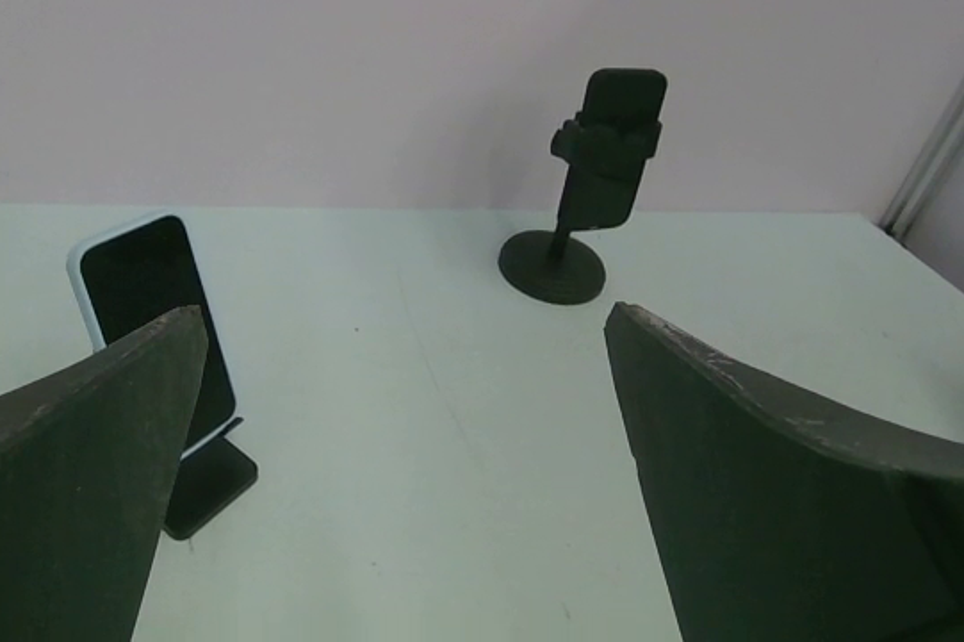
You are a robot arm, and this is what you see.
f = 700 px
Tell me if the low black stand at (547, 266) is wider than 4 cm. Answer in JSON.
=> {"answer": true}
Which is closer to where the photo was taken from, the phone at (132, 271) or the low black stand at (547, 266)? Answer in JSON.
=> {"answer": "phone"}
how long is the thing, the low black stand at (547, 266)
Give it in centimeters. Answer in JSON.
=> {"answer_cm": 11.3}
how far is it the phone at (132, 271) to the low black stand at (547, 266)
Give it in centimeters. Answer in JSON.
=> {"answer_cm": 43.8}
